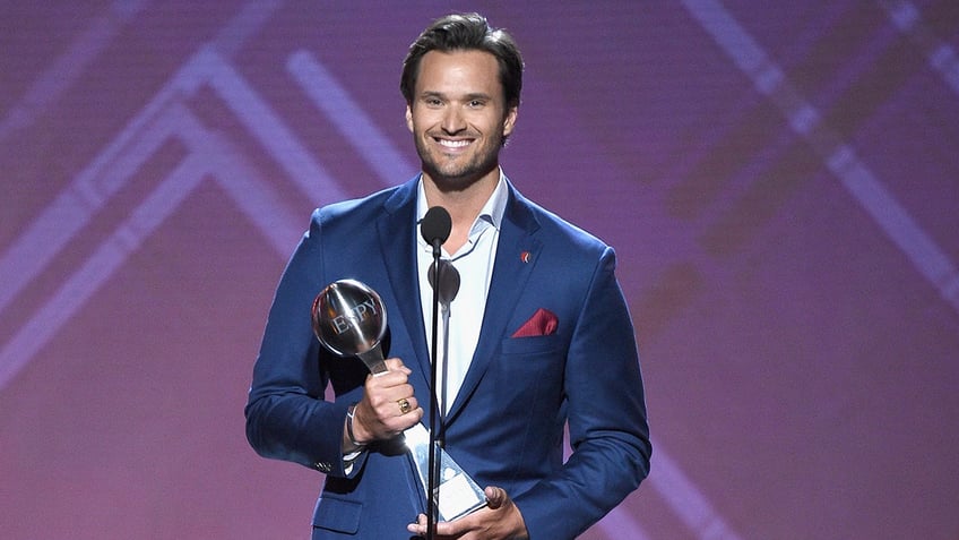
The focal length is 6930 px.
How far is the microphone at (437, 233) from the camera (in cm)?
880.3
